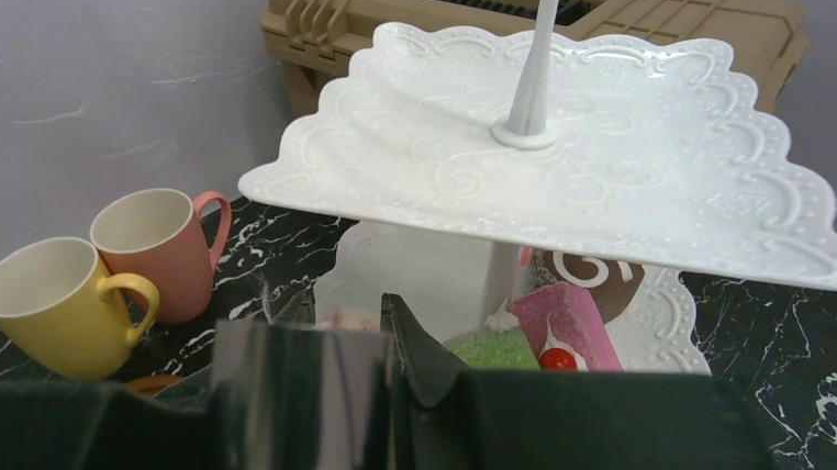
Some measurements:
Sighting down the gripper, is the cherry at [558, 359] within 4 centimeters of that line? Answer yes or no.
no
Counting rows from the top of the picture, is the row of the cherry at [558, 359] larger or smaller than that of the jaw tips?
larger
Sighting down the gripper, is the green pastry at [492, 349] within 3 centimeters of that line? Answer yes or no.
no
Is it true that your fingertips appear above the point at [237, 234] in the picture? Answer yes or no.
no
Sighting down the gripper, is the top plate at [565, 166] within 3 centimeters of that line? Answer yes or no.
no
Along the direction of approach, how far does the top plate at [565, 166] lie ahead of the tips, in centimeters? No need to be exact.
3
